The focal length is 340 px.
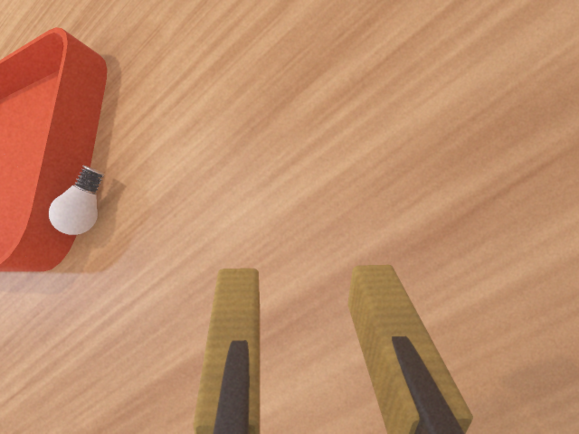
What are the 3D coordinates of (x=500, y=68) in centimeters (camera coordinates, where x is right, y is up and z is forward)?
(7.5, 5.4, 12.8)

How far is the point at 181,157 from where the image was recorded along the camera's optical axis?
0.623 ft

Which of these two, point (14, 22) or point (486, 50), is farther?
point (14, 22)

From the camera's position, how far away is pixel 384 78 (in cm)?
14.7

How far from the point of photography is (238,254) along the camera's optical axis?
158mm

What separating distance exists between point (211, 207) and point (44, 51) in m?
0.217

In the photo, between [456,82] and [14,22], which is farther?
[14,22]

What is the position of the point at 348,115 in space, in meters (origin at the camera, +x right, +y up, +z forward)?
(0.025, 0.044, 0.150)

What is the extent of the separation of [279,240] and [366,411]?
0.072m

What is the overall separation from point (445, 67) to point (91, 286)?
21.6 cm

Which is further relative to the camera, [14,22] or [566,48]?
[14,22]

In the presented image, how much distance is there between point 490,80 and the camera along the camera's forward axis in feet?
0.421

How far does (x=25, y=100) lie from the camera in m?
0.293

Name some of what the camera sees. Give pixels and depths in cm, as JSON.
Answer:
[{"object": "tray", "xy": [4, 160], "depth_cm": 28.5}, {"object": "bulb", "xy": [77, 204], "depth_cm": 19.2}]

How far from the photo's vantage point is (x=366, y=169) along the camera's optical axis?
0.141 meters

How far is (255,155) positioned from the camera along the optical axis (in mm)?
167

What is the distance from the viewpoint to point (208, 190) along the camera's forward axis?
0.175 meters

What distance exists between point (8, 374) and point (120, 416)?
115mm
